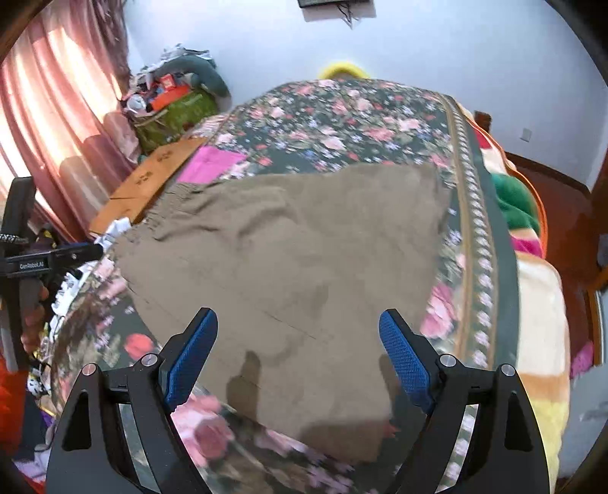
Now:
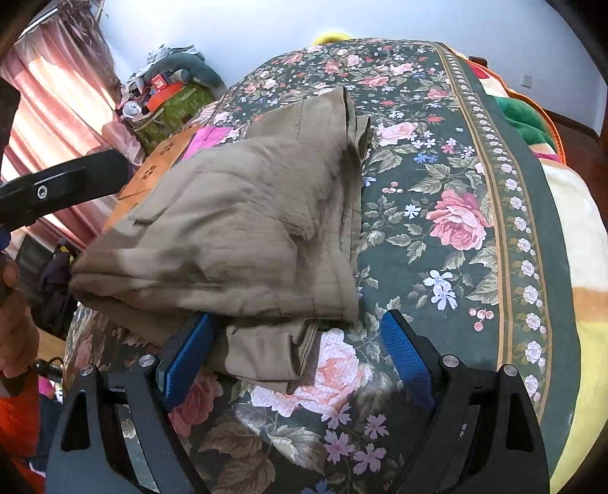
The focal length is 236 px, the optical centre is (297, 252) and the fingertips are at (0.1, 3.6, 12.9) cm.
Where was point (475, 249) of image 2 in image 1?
[439, 338]
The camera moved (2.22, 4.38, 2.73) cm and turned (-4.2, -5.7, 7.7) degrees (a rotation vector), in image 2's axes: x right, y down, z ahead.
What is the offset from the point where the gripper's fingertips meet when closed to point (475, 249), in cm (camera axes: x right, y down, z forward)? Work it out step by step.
Match in image 1: (439, 338)
Lens distortion: too large to triangulate
Depth ≈ 12.2 cm
Right of the camera ≈ 11.7 cm
Down from the camera ≈ -0.2 cm
From the fingertips = (right, down, depth) - fingertips = (11.7, -0.2, 12.2) - (0.1, 3.6, 12.9) = (11.6, -3.8, -0.7) cm
If I closed now, would that point be between the fingertips? no
